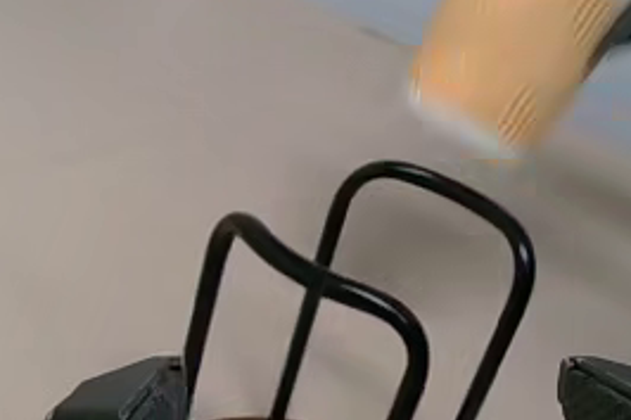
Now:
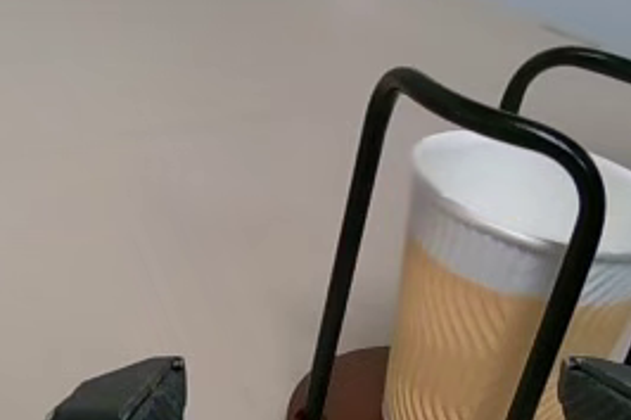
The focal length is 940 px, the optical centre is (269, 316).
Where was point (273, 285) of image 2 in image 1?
[111, 351]
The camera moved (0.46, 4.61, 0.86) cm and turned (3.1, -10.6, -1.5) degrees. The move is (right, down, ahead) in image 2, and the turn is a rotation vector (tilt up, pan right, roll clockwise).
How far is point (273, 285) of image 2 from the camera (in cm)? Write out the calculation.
Match in image 1: (111, 351)
Lens distortion: small
Without the rotation = (111, 351) rotated by (-3.1, 10.6, 1.5) degrees = (285, 400)
Parallax in y = 400 - 285 = 115 px
Pixels from centre = 400 - 316 = 84 px
Depth = (focal length * move down - pixels from centre * move ahead) / parallax = (940 * 4.61 - 84 * 0.86) / 115 = (4333.4 - 72.24) / 115 = 4261.16 / 115 = 37.1 cm
